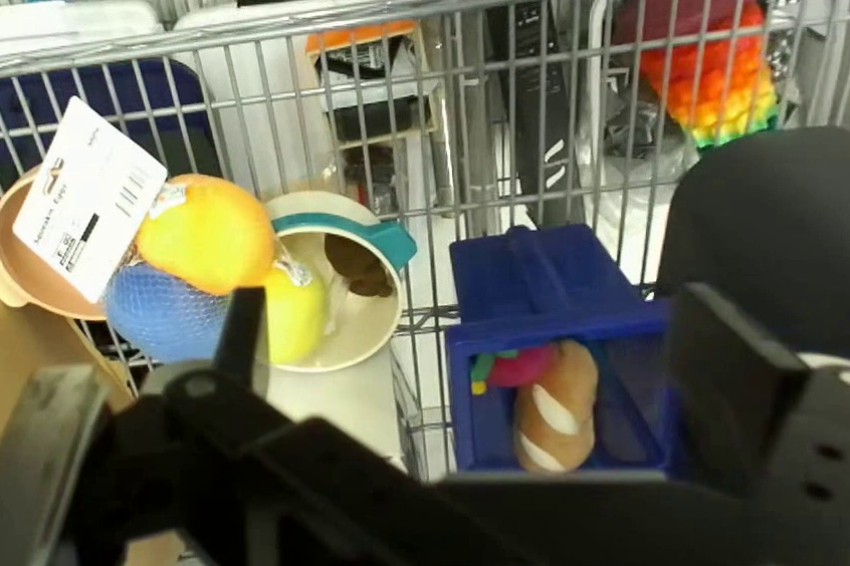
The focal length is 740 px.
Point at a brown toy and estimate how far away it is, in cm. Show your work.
Location: (557, 399)
Endpoints: (515, 404), (593, 409)
Apparent size = √((593 - 515)² + (409 - 404)²) = 78 px
Physical size ≈ 5.6 cm
Depth = focal length · physical size / apparent size = 740 · 5.6 / 78 = 53.1 cm
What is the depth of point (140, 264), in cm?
43.8
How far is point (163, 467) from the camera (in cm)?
10.7
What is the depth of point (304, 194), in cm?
50.2
